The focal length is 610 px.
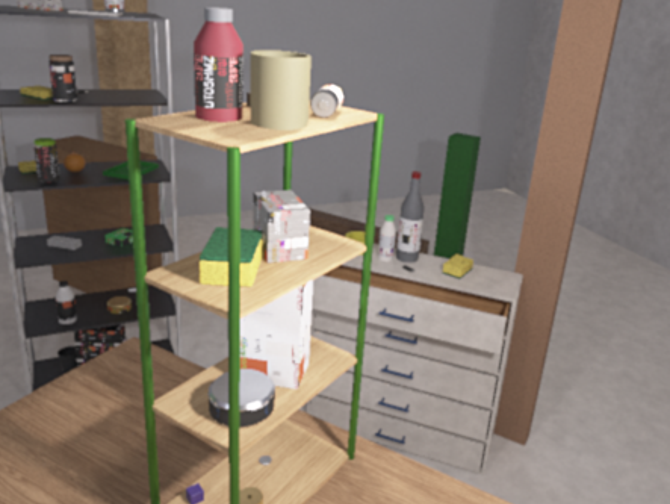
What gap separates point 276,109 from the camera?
2.173ft

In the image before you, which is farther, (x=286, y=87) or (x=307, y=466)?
(x=307, y=466)

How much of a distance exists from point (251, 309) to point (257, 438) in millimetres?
188

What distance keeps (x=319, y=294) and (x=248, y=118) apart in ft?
4.129

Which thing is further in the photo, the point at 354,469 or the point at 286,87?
the point at 354,469

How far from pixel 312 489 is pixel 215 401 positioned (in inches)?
10.51

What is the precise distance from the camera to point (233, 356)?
67.9cm

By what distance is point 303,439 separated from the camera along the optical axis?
3.435 feet

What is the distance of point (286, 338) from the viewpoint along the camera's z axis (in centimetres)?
83.4

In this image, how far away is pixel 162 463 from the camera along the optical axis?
99.3 centimetres

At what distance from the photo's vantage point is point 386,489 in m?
0.962

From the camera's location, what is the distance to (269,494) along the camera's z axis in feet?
3.075

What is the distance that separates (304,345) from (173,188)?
1.473 meters

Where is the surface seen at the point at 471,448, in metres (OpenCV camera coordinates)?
(0.459, 0.659, 2.054)

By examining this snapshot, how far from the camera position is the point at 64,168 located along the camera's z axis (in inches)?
87.86

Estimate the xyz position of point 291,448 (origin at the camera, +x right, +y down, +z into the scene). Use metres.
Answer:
(-0.071, 0.323, 1.026)
